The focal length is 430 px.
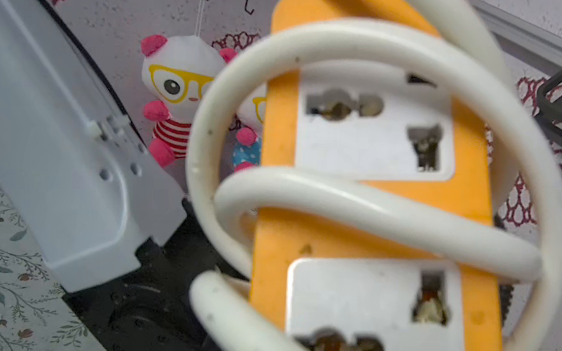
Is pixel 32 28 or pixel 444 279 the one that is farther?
pixel 32 28

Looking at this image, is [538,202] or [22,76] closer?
[538,202]

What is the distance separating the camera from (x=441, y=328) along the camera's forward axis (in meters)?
0.069

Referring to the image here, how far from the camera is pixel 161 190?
0.243 meters

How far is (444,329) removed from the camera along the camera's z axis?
6.8 centimetres

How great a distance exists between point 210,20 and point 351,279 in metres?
0.700

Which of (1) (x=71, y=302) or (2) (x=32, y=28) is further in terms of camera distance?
(1) (x=71, y=302)

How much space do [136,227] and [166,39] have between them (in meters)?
0.533

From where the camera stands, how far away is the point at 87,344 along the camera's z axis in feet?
1.608

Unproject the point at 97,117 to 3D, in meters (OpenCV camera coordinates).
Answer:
(-0.080, -0.023, 0.224)

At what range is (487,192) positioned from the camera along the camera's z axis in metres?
0.077

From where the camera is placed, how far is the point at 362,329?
71 millimetres

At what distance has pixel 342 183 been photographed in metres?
0.073

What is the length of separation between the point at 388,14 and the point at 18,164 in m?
0.195

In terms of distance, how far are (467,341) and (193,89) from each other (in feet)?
2.204

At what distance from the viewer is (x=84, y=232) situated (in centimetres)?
23.0

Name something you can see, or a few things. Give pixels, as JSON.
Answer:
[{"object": "long white flexible cord", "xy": [382, 220]}]

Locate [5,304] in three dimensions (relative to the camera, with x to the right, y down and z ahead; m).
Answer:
(-0.283, 0.133, 0.513)
